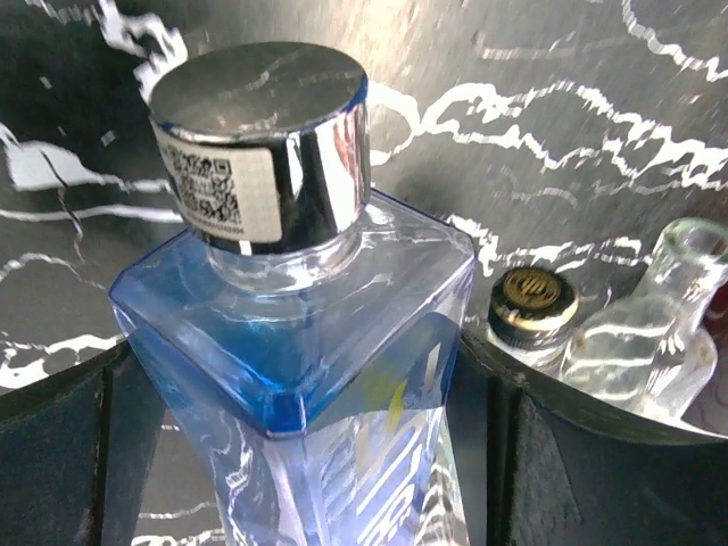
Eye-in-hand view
Relative to the camera, pixel (129,374) sits at a depth of 10.6 cm.
The vector from pixel (476,369) to pixel (410,385) has a length of 1.7 cm.
Looking through the camera, pixel (559,319) is about 17.0 cm away.
From the lens, pixel (410,385) is about 10.9 cm away.
Seen from the camera, of pixel (476,369) and pixel (258,265) the further one is pixel (476,369).
